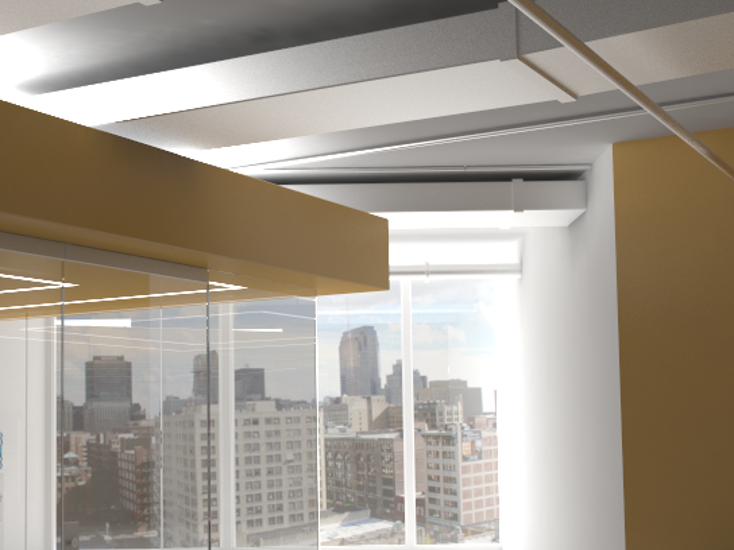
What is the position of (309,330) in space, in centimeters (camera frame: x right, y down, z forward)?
(-54, 53, 1125)

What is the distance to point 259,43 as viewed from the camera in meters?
8.00

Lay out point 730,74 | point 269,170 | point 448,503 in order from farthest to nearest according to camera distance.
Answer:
1. point 448,503
2. point 269,170
3. point 730,74

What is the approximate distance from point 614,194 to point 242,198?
11.6 ft

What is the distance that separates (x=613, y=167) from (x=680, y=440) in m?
2.52

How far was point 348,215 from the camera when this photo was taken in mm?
11063

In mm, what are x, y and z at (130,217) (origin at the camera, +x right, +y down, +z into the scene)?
(-1644, -396, 8290)

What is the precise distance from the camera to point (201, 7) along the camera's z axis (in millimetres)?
7300

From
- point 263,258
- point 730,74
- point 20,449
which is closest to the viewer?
point 20,449

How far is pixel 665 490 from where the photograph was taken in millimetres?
10453

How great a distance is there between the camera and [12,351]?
7.89 m

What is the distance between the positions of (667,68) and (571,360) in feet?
20.4

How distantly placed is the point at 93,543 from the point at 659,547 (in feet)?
16.3

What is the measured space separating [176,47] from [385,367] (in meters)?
11.3

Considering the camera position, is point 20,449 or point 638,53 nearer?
point 638,53

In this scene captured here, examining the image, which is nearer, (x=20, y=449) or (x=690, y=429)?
(x=20, y=449)

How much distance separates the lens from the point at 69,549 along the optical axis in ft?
26.8

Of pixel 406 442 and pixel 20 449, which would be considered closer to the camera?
pixel 20 449

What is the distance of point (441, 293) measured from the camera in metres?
19.0

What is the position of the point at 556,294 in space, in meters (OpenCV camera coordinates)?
(2.17, 0.23, 13.80)

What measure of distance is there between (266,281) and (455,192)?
247 centimetres

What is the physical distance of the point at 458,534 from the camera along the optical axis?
18479 millimetres

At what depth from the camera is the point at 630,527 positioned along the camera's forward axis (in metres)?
10.6
